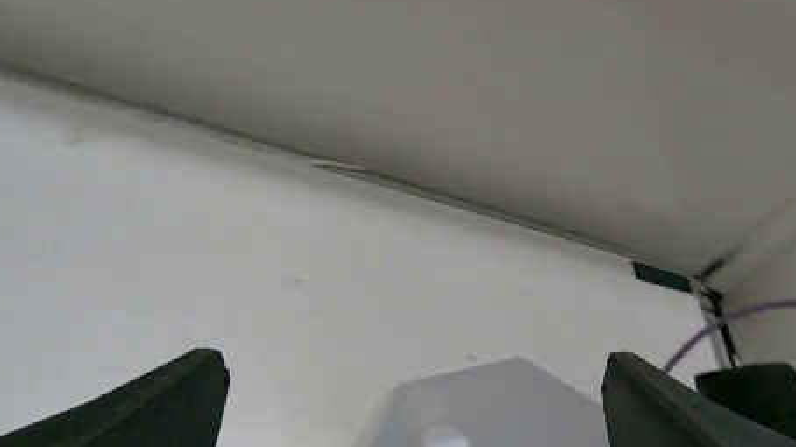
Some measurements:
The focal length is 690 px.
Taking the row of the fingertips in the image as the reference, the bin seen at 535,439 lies below it.
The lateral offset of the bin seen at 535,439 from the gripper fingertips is 68 mm right.
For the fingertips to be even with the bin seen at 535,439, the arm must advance 123 mm.
